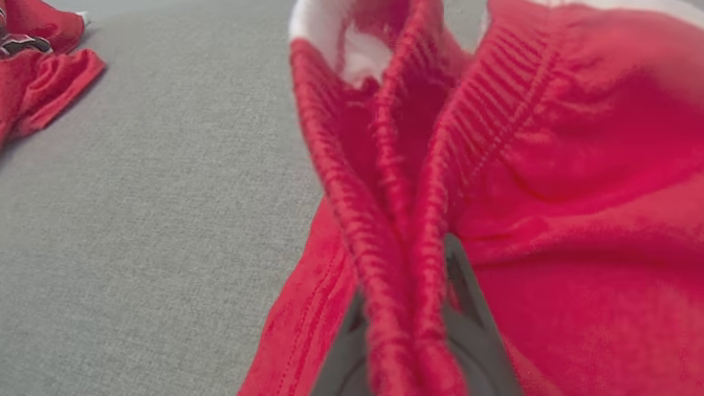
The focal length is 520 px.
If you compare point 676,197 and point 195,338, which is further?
point 195,338

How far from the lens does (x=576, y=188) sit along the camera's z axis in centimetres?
11.7

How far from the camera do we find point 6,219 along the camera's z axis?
1.138 ft

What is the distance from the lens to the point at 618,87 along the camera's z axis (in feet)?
0.35

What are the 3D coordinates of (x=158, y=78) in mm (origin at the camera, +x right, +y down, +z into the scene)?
(-134, -84, 372)

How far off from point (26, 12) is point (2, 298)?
270mm

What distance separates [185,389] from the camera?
0.21 m

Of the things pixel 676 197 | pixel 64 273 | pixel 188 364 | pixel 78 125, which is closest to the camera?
pixel 676 197

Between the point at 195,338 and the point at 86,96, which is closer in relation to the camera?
the point at 195,338

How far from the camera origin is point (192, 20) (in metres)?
0.43

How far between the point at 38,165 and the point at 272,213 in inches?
8.64

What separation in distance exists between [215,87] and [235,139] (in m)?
0.06

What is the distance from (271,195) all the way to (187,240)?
4.6cm

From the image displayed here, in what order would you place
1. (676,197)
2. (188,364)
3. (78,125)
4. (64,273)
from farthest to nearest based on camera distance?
(78,125) → (64,273) → (188,364) → (676,197)

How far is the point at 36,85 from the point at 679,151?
42.2cm

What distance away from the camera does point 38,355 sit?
26.1 cm

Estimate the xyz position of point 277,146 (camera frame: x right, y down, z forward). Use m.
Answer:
(-0.038, -0.027, 0.270)

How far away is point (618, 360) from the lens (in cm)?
12.3

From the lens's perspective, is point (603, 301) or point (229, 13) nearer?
point (603, 301)

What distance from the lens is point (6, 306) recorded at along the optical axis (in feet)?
0.96

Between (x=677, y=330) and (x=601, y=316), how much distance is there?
1.8 cm

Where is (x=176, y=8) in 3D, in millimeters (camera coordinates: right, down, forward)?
(-152, -165, 457)

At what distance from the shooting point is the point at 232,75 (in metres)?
0.33
